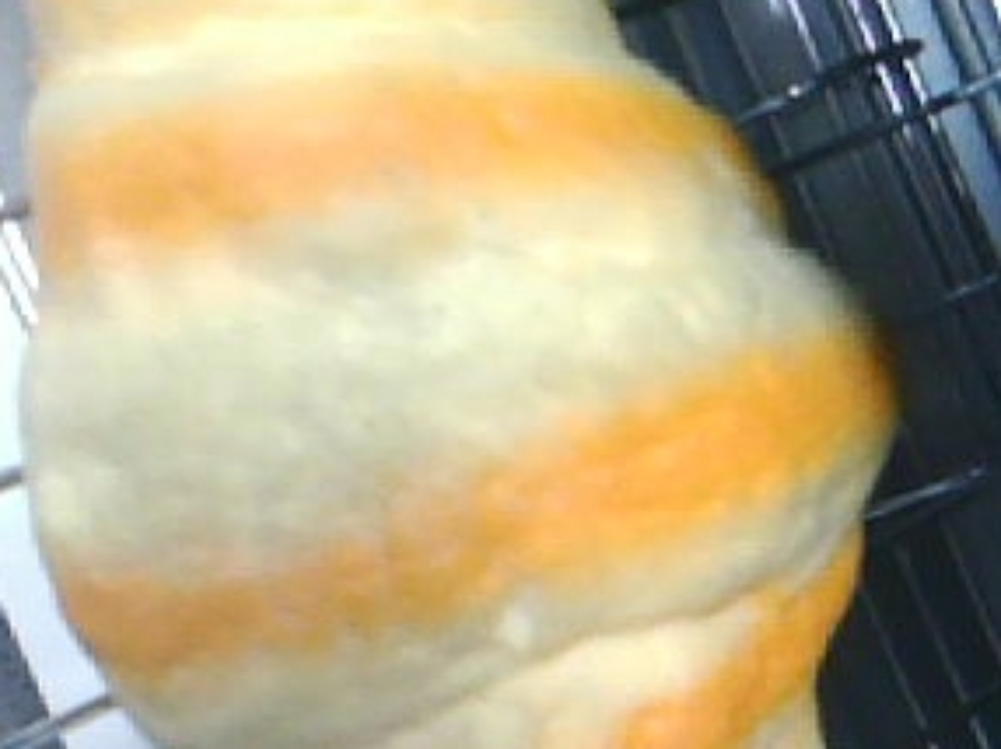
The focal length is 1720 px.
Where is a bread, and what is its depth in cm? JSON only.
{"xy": [453, 411], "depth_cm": 14.0}
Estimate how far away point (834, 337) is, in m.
0.160
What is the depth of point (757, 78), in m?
0.312
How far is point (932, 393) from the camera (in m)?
0.328
